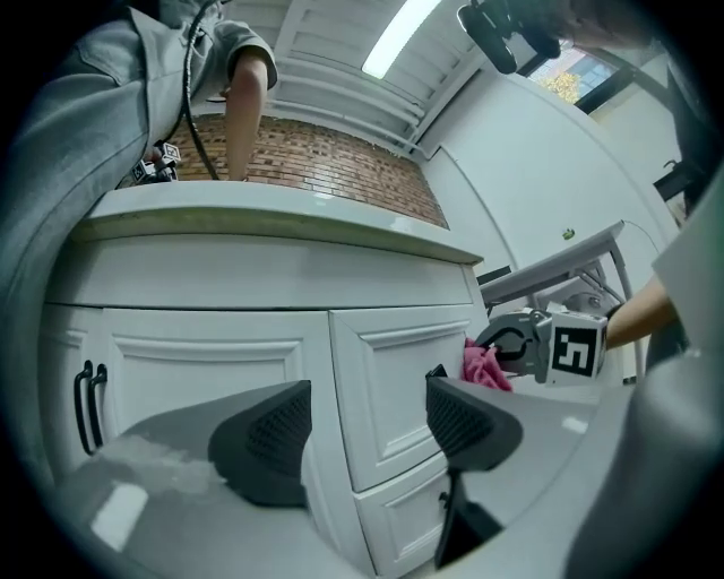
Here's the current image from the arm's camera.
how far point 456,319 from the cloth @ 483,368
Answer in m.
0.090 meters
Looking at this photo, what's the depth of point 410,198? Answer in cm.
About 124.6 centimeters from the camera.
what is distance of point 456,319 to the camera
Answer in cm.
Depth: 26.9 centimeters.
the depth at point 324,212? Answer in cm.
18.3 centimeters from the camera.
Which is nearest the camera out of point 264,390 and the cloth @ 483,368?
Point 264,390, it seems.
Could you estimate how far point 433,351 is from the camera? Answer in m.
About 0.232 meters.
